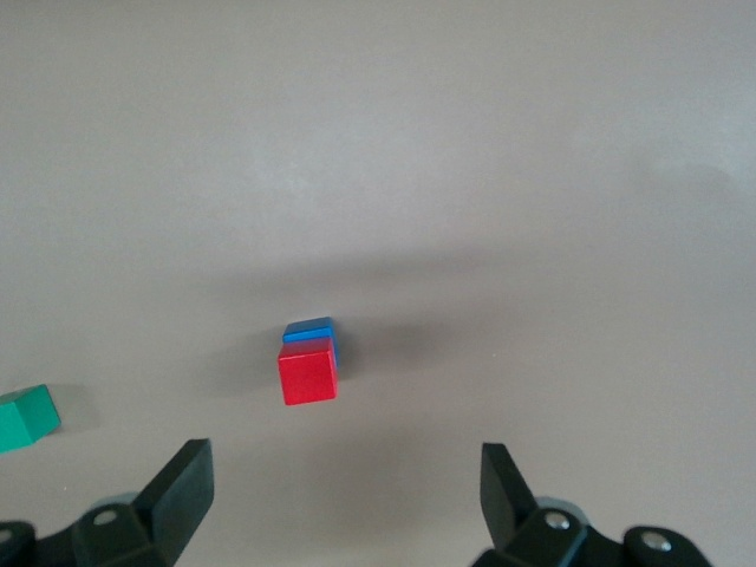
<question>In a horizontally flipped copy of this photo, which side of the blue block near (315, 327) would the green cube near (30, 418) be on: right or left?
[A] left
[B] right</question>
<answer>B</answer>
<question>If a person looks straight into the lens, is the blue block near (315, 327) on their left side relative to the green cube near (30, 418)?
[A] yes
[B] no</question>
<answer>A</answer>
